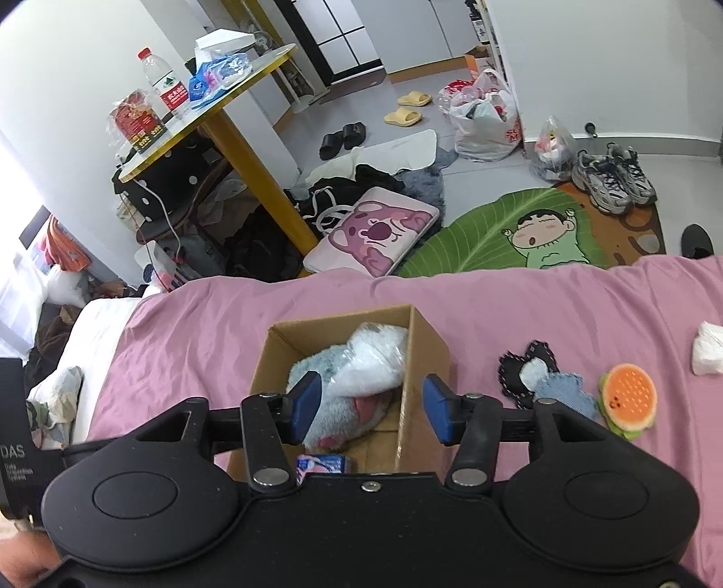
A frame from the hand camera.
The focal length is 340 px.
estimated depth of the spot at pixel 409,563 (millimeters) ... 37
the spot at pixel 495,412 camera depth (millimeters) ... 85
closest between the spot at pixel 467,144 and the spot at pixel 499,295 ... spot at pixel 499,295
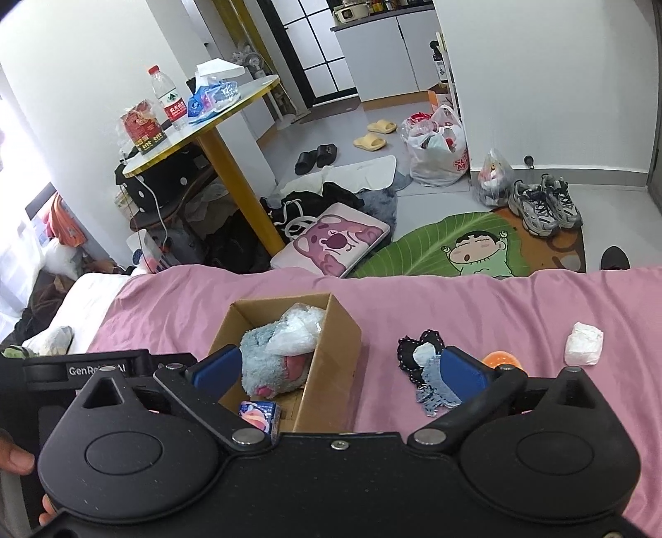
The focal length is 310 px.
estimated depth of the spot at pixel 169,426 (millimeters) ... 54
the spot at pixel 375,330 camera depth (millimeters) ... 383
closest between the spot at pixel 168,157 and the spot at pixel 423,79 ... spot at pixel 168,157
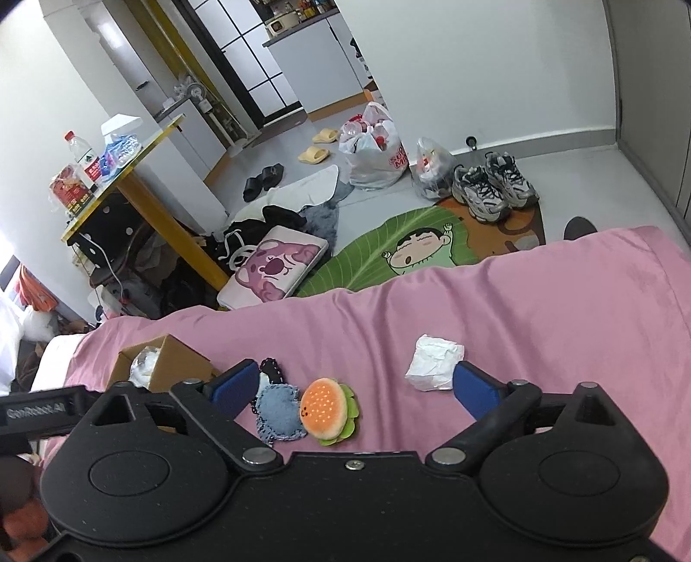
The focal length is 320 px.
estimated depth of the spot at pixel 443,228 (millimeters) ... 1001
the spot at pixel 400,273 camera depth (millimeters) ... 965
